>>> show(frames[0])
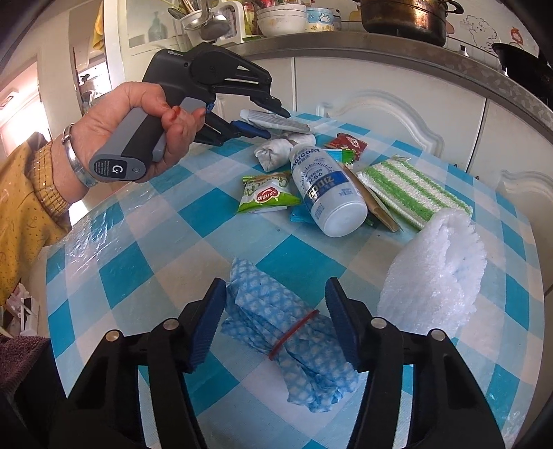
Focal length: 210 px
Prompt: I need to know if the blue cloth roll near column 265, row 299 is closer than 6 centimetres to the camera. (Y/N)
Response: N

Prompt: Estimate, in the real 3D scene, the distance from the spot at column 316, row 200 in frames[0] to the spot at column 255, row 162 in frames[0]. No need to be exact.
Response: 16 centimetres

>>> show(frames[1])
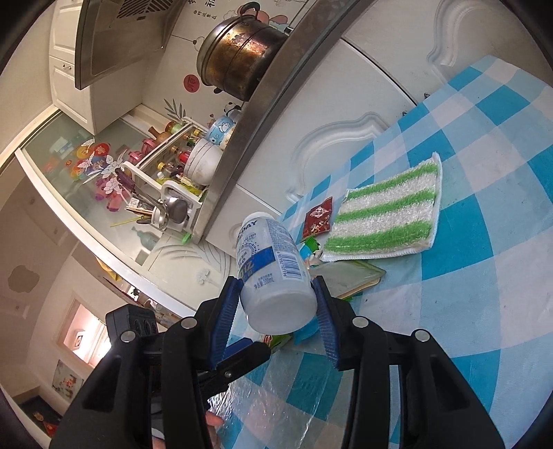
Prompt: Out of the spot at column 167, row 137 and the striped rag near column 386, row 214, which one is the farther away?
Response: the spot at column 167, row 137

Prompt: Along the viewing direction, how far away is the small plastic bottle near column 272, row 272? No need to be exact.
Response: 10 centimetres

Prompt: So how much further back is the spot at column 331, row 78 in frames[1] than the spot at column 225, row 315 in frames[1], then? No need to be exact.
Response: 18 centimetres

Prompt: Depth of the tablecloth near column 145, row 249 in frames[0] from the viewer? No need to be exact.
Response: 18 centimetres

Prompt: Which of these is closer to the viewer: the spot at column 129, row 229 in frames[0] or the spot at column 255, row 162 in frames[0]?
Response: the spot at column 129, row 229 in frames[0]

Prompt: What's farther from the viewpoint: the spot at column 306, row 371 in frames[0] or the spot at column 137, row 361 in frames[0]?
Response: the spot at column 306, row 371 in frames[0]

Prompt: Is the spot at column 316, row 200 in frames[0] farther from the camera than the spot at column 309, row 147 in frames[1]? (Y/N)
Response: N

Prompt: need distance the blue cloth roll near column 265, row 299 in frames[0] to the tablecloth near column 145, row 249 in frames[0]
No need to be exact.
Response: 14 centimetres

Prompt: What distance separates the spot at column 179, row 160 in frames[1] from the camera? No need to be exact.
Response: 73 centimetres

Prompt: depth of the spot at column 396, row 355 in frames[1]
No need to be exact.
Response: 6 centimetres

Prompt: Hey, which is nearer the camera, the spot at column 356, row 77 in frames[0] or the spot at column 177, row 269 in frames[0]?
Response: the spot at column 177, row 269 in frames[0]

